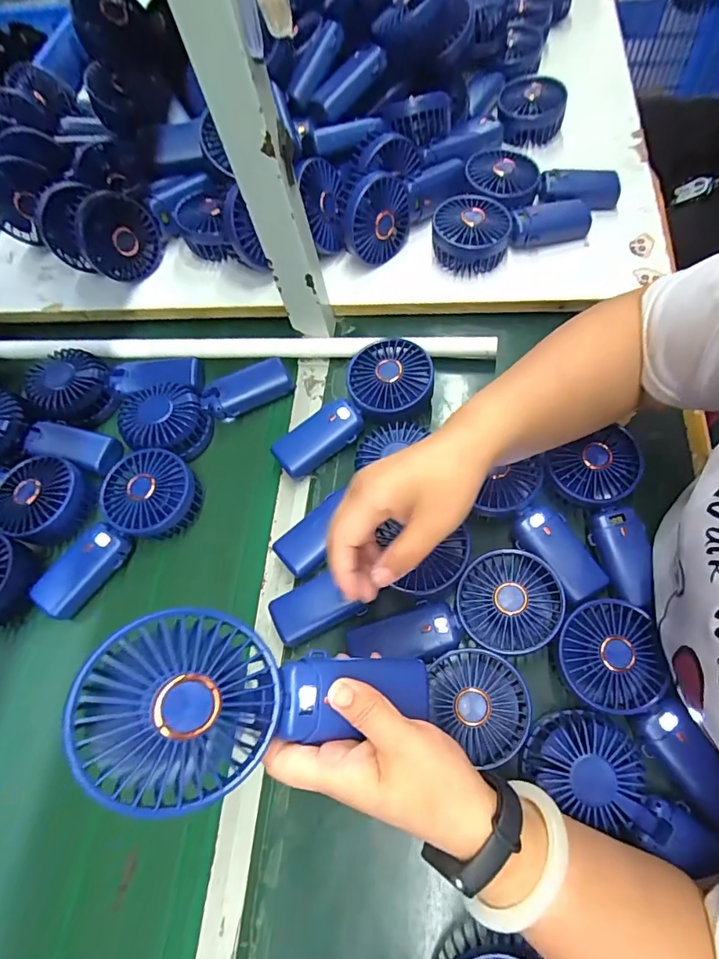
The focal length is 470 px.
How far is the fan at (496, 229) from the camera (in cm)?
55.9
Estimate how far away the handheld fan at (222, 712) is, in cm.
25.3
